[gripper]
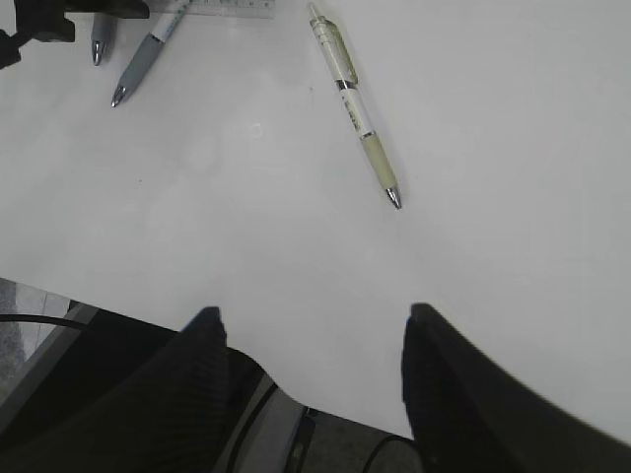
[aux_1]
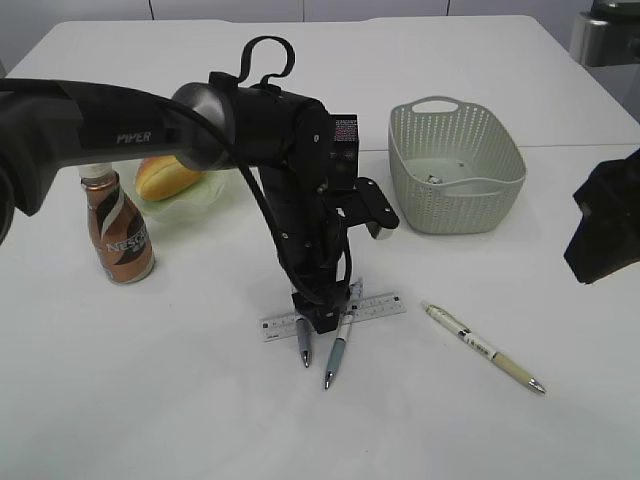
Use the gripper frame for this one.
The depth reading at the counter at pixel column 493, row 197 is 33.2 cm.
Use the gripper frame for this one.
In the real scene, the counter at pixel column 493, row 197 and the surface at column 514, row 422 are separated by 28.0 cm, point to point.
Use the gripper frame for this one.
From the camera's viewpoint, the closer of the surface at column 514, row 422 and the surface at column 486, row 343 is the surface at column 514, row 422.
